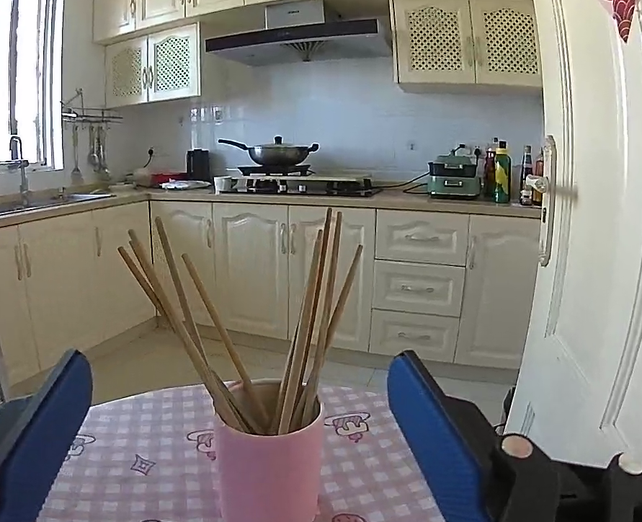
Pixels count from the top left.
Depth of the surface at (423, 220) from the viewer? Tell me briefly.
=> Depth: 1.82 metres.
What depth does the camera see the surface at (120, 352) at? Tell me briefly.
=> About 2.05 metres.
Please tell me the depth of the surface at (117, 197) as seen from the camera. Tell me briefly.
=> Approximately 1.99 metres.
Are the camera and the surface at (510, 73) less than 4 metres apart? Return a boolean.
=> True
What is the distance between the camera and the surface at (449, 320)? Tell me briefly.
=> About 1.88 metres.
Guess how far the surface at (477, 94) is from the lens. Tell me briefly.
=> Looks like 2.08 metres.
